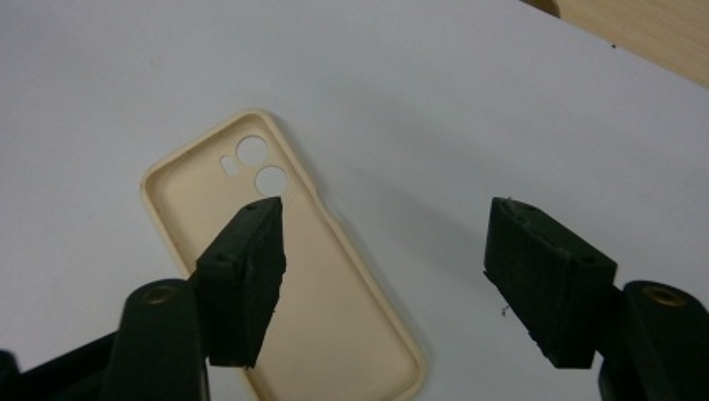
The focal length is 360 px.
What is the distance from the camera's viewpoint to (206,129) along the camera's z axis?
0.206m

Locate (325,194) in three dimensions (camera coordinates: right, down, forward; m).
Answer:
(-0.015, -0.003, 0.197)

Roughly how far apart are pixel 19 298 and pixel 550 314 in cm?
24.9

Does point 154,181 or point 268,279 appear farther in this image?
point 154,181

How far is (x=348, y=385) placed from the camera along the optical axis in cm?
17.8

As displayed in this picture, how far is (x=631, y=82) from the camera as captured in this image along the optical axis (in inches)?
7.93

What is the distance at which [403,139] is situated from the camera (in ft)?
0.659

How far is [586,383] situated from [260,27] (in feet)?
0.852

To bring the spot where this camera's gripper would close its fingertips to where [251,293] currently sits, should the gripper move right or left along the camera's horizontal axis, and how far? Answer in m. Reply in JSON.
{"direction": "left", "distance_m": 0.029}

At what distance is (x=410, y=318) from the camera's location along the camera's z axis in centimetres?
18.3

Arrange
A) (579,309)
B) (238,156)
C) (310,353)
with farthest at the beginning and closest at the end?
(238,156)
(310,353)
(579,309)

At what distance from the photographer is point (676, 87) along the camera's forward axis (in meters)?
0.200

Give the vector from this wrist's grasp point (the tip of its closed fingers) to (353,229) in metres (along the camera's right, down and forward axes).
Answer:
(-0.009, 0.009, 0.080)

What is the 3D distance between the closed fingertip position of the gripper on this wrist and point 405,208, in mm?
84

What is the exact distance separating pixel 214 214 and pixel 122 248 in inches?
2.07

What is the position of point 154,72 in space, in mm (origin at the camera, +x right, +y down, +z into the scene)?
(-118, -75, 214)

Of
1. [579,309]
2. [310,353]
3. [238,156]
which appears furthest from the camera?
[238,156]

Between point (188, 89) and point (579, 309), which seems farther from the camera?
point (188, 89)

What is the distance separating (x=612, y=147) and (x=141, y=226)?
26.0 cm

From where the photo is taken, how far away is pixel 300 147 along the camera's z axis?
0.664 ft

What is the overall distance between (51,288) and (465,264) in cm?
21.9

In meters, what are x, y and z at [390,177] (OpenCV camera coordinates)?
(0.020, -0.012, 0.197)

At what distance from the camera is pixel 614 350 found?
65 millimetres

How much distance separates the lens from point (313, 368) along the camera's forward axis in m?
0.180

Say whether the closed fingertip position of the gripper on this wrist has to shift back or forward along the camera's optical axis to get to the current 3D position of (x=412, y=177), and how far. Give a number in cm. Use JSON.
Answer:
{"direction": "forward", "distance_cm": 8.4}

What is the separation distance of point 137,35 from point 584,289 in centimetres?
25.8

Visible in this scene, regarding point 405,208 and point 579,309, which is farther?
point 405,208
